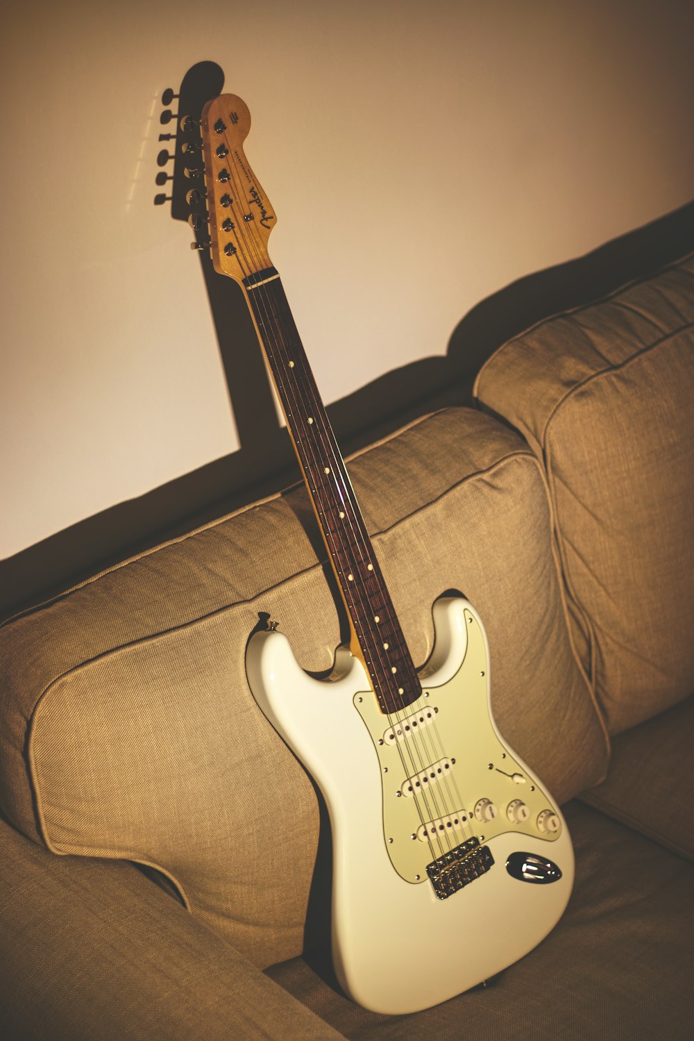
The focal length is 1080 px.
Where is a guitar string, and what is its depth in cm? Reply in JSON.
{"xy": [359, 544], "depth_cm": 113.1}
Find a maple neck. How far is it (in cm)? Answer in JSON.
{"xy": [333, 498], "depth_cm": 112.5}
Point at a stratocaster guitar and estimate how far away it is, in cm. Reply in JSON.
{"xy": [379, 713], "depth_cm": 111.4}
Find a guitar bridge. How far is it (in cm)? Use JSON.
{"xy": [459, 867], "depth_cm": 113.7}
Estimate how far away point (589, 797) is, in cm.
136.6
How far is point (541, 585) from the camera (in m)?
1.27
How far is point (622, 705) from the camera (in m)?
1.38
